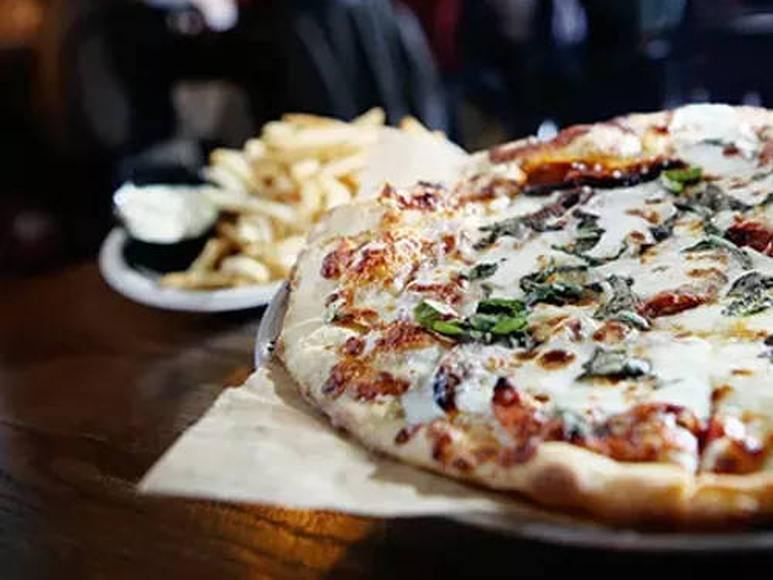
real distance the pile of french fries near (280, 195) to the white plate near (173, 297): 0.103 m
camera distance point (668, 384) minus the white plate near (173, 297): -0.198 m
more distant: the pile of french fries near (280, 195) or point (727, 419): The pile of french fries near (280, 195)
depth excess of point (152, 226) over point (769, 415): 0.275 m
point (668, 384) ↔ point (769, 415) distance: 0.039 m
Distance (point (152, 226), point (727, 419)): 0.382 m
